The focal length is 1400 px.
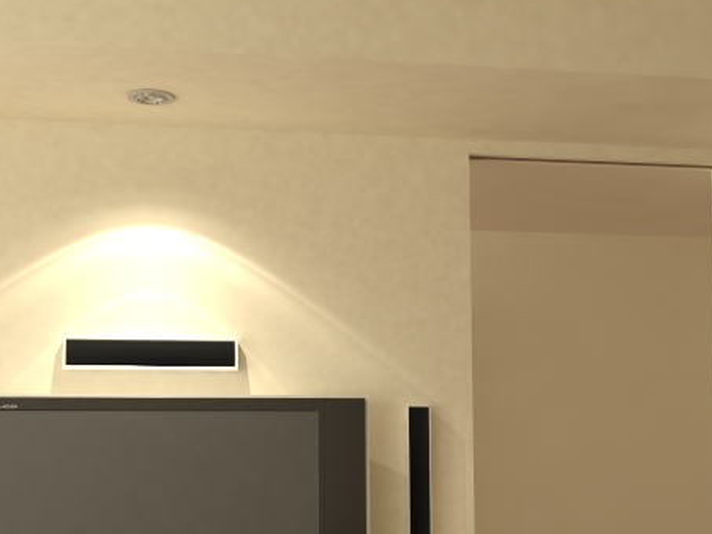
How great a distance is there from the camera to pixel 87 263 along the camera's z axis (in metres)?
4.72

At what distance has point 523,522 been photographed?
26.3 feet

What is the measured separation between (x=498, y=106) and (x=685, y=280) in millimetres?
4161

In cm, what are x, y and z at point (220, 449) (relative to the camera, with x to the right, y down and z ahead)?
(-44, 59, 455)

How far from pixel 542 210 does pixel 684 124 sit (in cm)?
138

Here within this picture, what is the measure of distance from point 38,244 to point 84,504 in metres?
0.87

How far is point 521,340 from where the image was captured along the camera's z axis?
8.20 metres

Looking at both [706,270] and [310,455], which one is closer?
[310,455]

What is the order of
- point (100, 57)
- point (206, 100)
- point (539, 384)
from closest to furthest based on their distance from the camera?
point (100, 57), point (206, 100), point (539, 384)

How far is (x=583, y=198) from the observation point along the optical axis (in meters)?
5.83

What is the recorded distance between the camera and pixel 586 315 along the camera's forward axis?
8273mm

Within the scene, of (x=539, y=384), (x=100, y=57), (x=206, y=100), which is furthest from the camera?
(x=539, y=384)

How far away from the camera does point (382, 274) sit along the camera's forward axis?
484 cm

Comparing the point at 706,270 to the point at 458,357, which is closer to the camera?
the point at 458,357

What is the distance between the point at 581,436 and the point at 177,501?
13.5ft

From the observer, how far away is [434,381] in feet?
15.7

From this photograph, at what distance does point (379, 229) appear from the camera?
486cm

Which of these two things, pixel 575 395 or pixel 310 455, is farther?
pixel 575 395

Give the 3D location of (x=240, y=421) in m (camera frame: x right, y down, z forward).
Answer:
(-0.37, 0.50, 4.57)

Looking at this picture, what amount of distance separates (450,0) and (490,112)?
1.78 ft

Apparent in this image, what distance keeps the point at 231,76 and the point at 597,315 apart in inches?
175

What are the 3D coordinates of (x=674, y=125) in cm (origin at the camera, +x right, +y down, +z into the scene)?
(109, -48, 476)

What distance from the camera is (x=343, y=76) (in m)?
4.29
